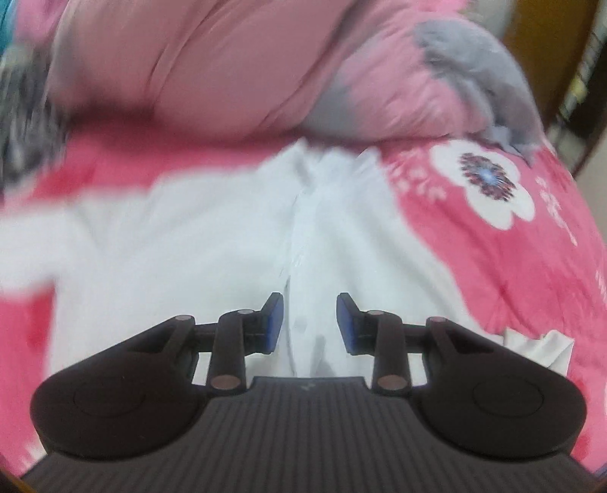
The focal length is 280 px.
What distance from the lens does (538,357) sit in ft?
0.698

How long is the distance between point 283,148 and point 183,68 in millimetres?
177

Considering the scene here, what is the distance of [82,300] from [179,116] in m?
0.255

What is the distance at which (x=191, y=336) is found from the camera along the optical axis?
0.080m

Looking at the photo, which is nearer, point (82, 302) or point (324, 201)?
point (82, 302)

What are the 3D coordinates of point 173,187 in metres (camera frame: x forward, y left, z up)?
(0.302, 0.159, 0.064)

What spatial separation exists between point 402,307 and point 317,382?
195 mm

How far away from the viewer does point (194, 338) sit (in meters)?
0.082

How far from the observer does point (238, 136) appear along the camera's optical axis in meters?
0.373

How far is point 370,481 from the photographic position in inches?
1.26

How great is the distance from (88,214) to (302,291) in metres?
0.275

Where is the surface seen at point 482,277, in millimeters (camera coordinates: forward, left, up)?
(289, -204, -42)

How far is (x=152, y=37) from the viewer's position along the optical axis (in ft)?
0.705

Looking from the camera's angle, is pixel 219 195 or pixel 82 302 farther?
pixel 219 195

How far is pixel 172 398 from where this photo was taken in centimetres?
4.8

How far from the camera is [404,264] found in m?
0.262

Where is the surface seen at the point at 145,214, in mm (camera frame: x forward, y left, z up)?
(280, 183, 31)

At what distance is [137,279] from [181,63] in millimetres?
244

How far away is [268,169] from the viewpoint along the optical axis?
1.127ft

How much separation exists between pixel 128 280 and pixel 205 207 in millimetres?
115

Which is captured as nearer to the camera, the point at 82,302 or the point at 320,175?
the point at 82,302
